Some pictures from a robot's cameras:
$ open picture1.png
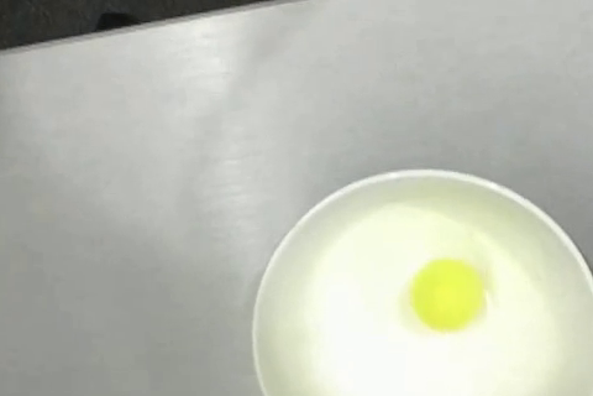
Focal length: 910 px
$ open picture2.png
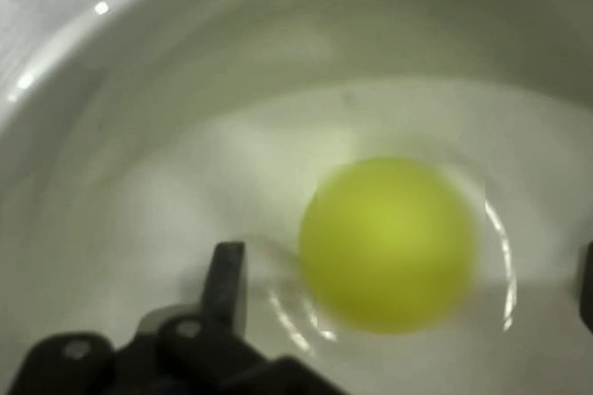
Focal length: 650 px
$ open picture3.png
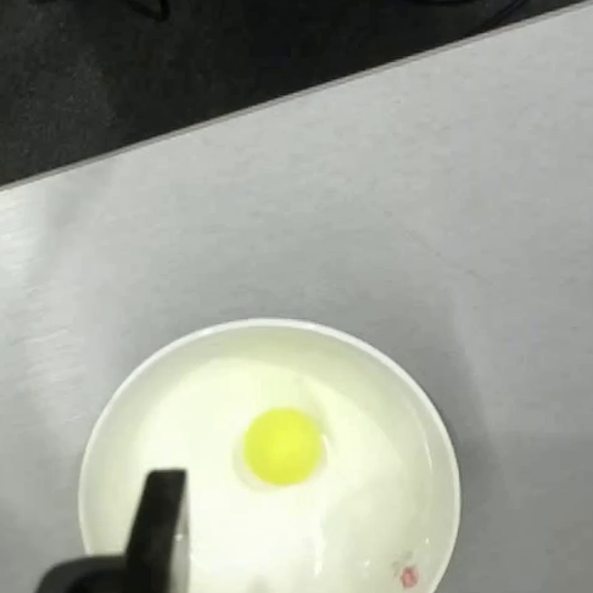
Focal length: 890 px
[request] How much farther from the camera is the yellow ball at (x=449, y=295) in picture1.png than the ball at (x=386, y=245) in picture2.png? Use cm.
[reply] 33.8 cm
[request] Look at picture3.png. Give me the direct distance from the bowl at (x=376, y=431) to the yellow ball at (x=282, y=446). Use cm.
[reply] about 5.1 cm
